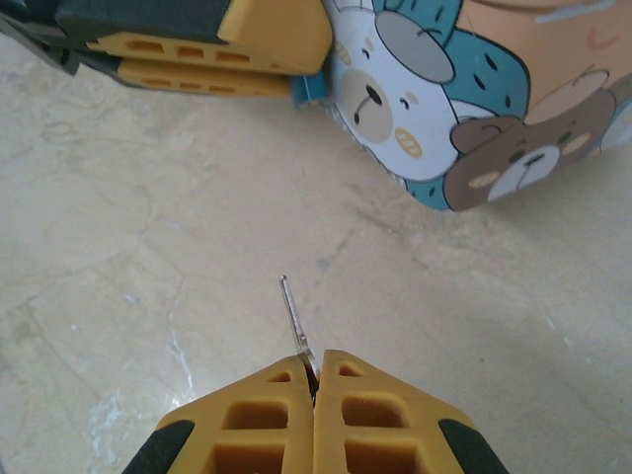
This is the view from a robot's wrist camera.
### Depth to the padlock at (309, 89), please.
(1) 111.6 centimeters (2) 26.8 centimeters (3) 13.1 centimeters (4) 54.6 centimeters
3

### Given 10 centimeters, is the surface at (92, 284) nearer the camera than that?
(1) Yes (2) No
2

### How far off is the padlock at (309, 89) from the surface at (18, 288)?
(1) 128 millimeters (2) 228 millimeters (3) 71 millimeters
2

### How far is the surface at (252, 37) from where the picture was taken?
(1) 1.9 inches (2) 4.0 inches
2

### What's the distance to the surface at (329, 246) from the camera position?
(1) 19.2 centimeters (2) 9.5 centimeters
1

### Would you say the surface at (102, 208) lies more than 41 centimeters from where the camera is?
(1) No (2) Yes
1

